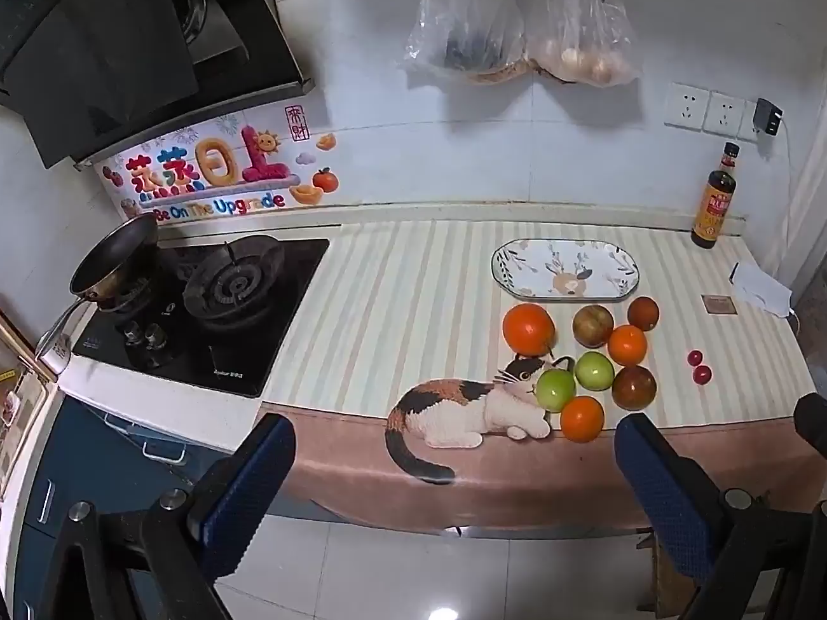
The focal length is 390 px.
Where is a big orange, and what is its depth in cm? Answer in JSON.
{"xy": [530, 330], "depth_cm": 55.7}
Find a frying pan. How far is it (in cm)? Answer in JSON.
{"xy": [124, 252], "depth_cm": 71.3}
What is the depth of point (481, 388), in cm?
56.1
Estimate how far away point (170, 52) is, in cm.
38.8
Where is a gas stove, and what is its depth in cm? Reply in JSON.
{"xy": [208, 318], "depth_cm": 65.4}
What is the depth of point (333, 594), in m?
0.93
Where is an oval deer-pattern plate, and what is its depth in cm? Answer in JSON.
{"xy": [533, 269], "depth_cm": 71.0}
